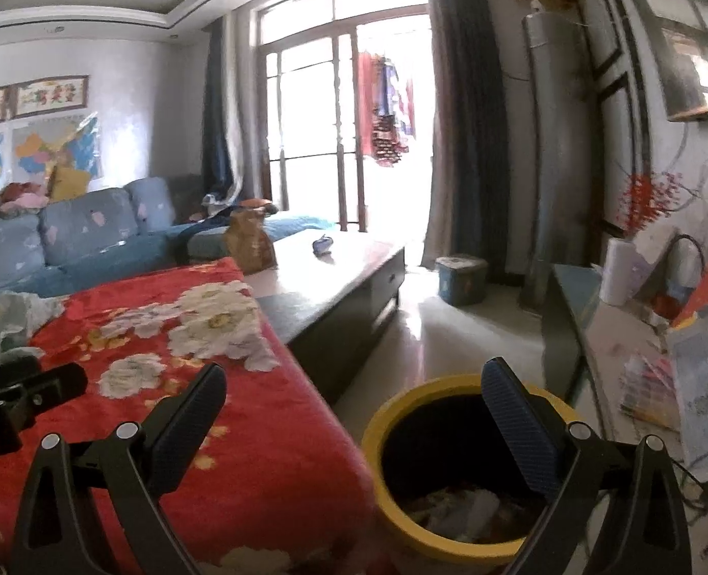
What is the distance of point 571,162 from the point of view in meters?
1.27

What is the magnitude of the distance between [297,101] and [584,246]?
8.354 ft

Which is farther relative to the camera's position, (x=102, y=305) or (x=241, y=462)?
(x=102, y=305)

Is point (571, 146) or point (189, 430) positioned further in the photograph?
point (571, 146)

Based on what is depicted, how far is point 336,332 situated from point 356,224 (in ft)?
6.03

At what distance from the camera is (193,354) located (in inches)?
14.61

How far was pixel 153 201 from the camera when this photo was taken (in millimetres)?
2466

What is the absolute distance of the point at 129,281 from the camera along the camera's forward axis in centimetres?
67.5

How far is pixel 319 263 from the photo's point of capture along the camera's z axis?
4.125 feet

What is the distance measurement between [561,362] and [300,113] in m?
2.71

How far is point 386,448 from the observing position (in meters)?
0.33

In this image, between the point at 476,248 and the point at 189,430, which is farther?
the point at 476,248

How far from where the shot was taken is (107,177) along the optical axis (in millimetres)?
2204

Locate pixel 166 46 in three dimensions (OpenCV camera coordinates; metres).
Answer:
(-2.101, -2.694, 2.265)

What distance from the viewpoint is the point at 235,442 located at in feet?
0.77

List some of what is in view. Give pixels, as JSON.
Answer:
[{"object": "yellow-rimmed bin", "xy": [451, 537]}]

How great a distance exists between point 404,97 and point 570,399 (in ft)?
8.96

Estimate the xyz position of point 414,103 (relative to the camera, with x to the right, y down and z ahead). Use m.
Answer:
(0.555, -1.667, 2.480)
